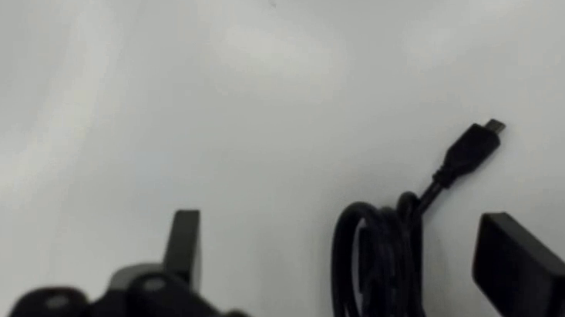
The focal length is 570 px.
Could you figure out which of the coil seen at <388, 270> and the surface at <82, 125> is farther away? surface at <82, 125>
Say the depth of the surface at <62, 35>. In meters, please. 0.240
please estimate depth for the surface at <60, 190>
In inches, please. 9.5
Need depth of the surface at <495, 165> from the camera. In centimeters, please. 22.4
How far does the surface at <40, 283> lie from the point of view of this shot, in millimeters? 245
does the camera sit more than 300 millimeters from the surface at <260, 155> no
